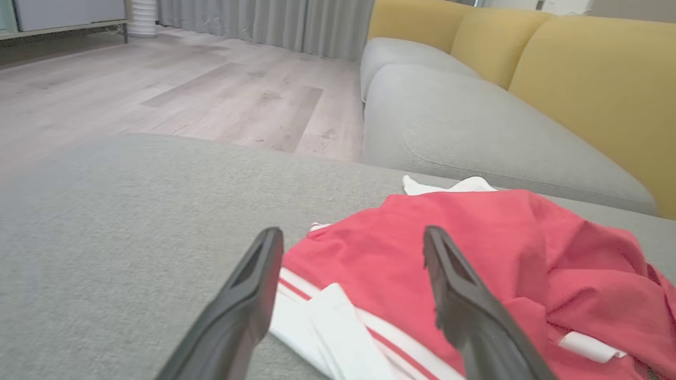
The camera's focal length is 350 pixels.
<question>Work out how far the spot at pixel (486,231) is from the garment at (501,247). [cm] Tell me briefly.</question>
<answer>Looks like 2.0 cm.</answer>
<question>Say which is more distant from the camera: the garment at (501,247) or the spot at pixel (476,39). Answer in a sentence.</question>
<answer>The spot at pixel (476,39) is more distant.</answer>
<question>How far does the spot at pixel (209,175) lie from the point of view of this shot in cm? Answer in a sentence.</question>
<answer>The camera is 37.7 cm from the spot at pixel (209,175).</answer>
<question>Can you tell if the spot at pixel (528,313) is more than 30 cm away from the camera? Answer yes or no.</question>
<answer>no</answer>
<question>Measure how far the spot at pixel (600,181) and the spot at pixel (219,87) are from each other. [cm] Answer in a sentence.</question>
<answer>My estimate is 186.5 cm.</answer>
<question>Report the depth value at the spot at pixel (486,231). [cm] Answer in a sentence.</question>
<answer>It's 24.2 cm away.</answer>
